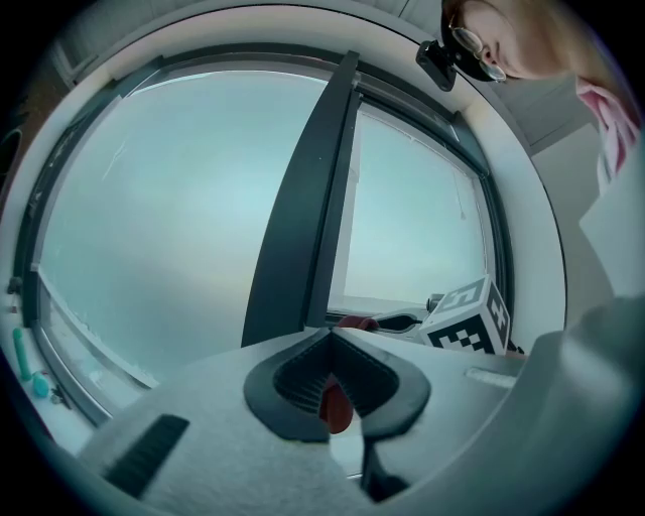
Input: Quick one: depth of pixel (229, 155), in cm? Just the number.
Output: 32.3
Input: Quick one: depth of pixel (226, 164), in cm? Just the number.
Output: 31.7
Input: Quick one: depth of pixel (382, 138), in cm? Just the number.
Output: 47.9
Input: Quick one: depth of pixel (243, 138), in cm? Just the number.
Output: 33.9
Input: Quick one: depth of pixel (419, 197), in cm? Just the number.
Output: 46.1
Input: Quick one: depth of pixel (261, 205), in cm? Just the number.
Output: 32.0
